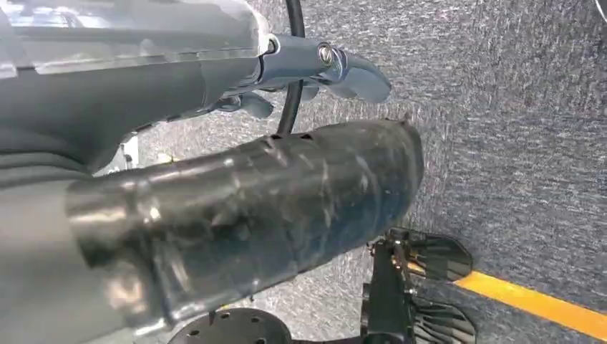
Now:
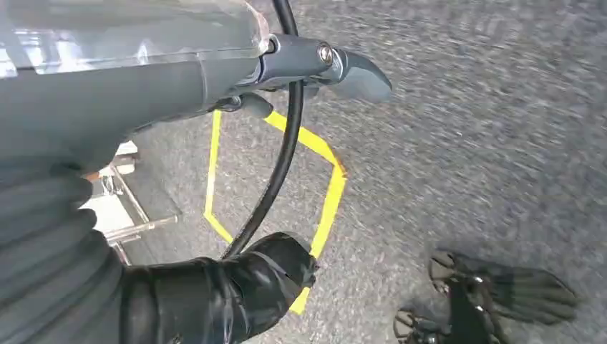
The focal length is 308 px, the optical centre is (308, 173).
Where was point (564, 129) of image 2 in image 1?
[530, 131]
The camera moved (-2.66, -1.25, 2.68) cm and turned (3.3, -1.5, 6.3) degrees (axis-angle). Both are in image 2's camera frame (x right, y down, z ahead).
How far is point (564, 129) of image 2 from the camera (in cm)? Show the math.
Same point in image 1: (530, 131)
Lens distortion: small
Corrected for the turn = (530, 131) rotated by (-3.3, 1.5, -6.3) degrees = (535, 124)
Disparity in x = 535 - 564 = -29 px
Pixels from centre = 535 - 308 = 227 px
Depth = (focal length × move right - pixels from centre × move ahead) / disparity = (308 × (-2.66) - 227 × 2.68) / (-29) = (-819.28 - 608.36) / (-29) = -1427.64 / (-29) = 49.2 cm
